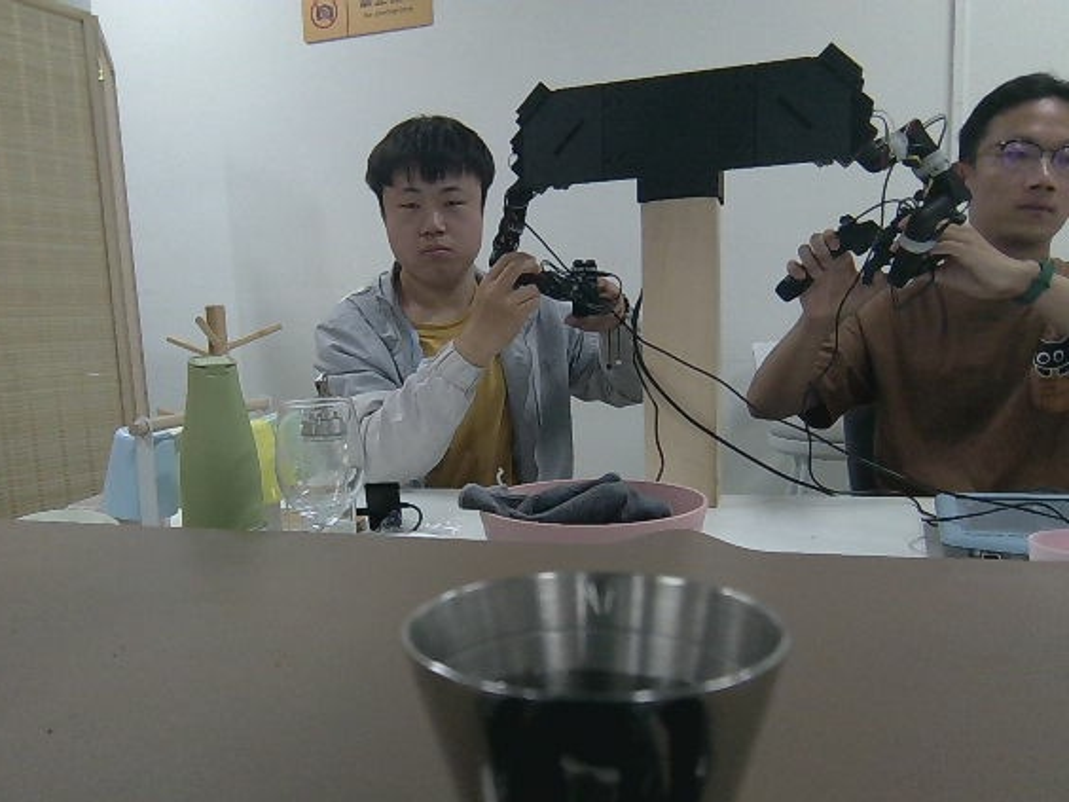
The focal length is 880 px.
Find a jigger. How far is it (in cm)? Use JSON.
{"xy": [596, 700], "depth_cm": 8.8}
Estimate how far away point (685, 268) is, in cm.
111.8
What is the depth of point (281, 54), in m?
2.541
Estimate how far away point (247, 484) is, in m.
0.761
